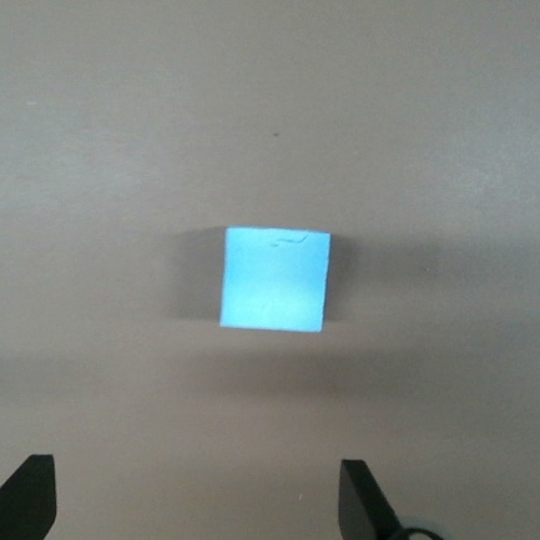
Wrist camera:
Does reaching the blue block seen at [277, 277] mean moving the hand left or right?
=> Hmm, right.
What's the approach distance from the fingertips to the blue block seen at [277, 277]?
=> About 12.8 cm, forward only.
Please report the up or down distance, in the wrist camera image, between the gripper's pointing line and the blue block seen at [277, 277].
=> 6.7 cm up in the wrist view.
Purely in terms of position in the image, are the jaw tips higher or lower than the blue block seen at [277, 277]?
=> In the image, the jaw tips appear lower than the blue block seen at [277, 277].
